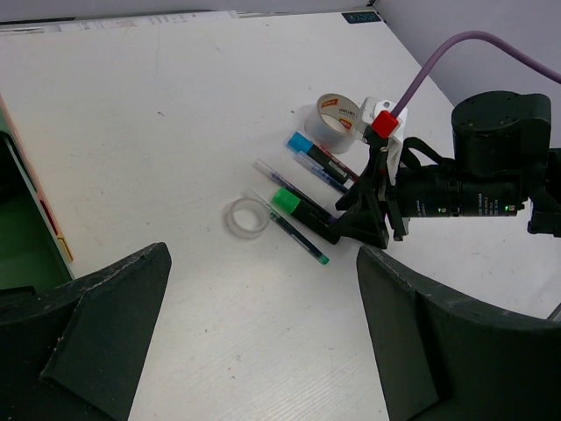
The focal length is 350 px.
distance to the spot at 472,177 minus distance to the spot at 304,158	-7.0 inches.
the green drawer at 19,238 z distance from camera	13.6 inches.
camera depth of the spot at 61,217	14.4 inches.
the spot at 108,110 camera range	17.4 inches.
